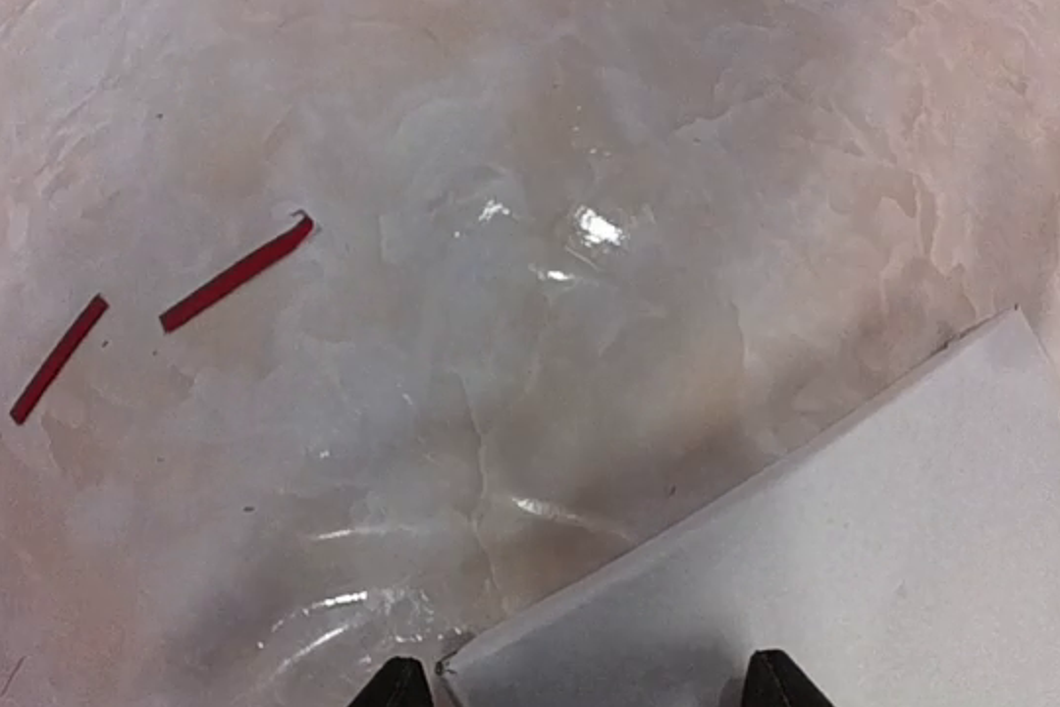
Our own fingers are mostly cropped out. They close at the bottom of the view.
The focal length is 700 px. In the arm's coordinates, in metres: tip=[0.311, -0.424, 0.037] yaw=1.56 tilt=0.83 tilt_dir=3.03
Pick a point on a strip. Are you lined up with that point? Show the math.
Strip: pixel (97, 307)
Where the gripper would land, going straight down: (585, 685)
Offset right in the picture ≈ -0.106 m
Offset up in the picture ≈ 0.070 m
Picture right, in the arm's axes = (cos(yaw), sin(yaw)) = (cos(1.56), sin(1.56)) = (0.011, 1.000)
Picture up, in the arm's axes = (-sin(yaw), cos(yaw)) = (-1.000, 0.011)
Move = offset right × picture right + offset up × picture up = -0.106 × (0.011, 1.000) + 0.070 × (-1.000, 0.011) = (-0.071, -0.105) m
Target = tip + move = (0.311, -0.424) + (-0.071, -0.105) = (0.240, -0.529) m
Length of the move = √((-0.071)² + (-0.105)²) = 0.127 m
Lined up (within 0.02 m)? 0.127 ≥ 0.02, so no
